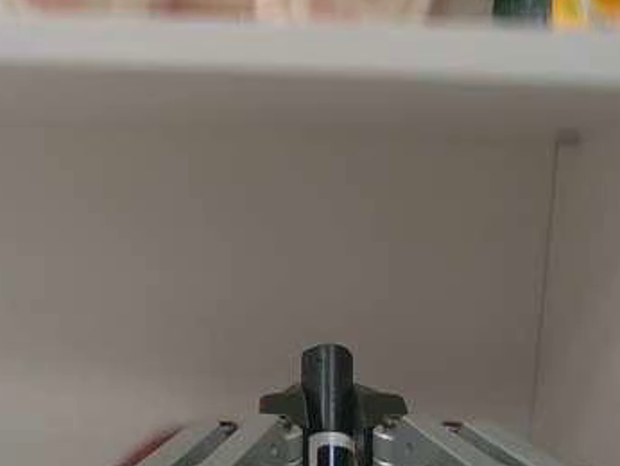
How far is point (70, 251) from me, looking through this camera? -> About 51.2 cm
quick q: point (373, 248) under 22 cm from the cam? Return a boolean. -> False
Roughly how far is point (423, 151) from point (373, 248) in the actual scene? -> About 7.4 cm
